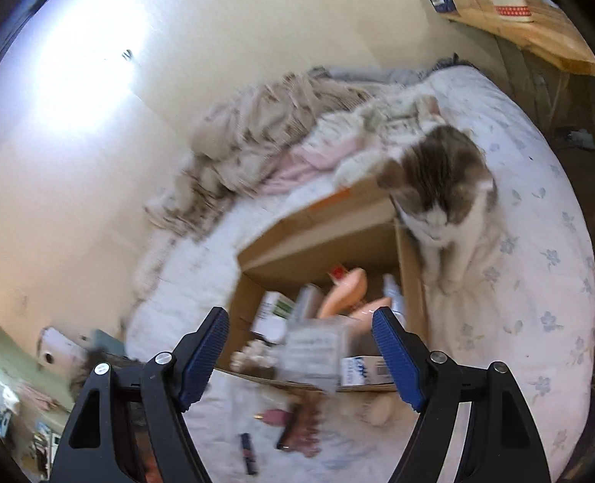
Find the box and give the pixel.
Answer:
(336, 229)

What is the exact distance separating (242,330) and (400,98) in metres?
0.696

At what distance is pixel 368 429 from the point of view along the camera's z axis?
0.202 m

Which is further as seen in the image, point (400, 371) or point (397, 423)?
point (397, 423)

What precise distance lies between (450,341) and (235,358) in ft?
0.941

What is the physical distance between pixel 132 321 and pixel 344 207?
4.830 feet

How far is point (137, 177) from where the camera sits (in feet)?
4.580

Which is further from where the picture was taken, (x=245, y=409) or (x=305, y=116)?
(x=305, y=116)

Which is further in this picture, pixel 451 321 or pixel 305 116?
pixel 305 116

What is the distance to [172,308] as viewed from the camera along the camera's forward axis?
0.805 m

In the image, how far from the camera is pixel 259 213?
738mm

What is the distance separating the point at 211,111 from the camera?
895 mm

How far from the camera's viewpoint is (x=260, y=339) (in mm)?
389

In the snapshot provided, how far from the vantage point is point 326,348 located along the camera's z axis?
0.222m

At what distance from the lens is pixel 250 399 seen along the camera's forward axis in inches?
13.07

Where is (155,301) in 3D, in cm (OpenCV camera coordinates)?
(-73.3, 30.5, 102.8)

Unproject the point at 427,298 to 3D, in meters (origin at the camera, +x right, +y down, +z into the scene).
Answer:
(0.169, 0.073, 0.267)

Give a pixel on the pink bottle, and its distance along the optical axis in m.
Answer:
(277, 416), 0.274 m

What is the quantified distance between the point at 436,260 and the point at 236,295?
315 millimetres
